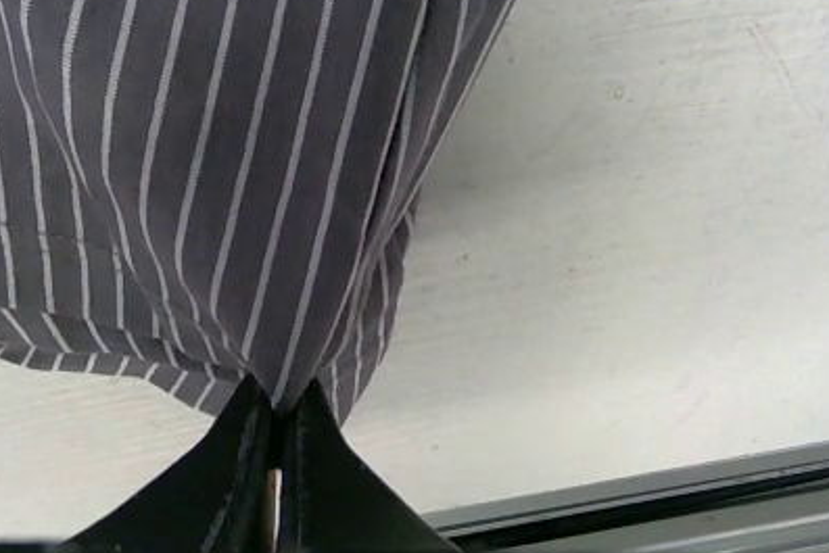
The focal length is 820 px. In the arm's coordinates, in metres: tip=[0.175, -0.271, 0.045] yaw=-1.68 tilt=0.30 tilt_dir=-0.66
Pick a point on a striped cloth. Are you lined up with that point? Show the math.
Striped cloth: at (78, 78)
Going straight down, the gripper lands at: (272, 290)
Offset right in the image ~ -0.031 m
Offset up in the image ~ 0.053 m
Image right, in the arm's axes = (cos(yaw), sin(yaw)) = (cos(-1.68), sin(-1.68)) = (-0.109, -0.994)
Image up, in the arm's axes = (-sin(yaw), cos(yaw)) = (0.994, -0.109)
Move = offset right * image right + offset up * image up = -0.031 * (-0.109, -0.994) + 0.053 * (0.994, -0.109) = (0.056, 0.025) m
Target = tip + move = (0.175, -0.271) + (0.056, 0.025) = (0.231, -0.246) m
Distance to move = sqrt(0.056**2 + 0.025**2) = 0.061 m
Lined up (within 0.02 m)? 0.061 >= 0.02, so no
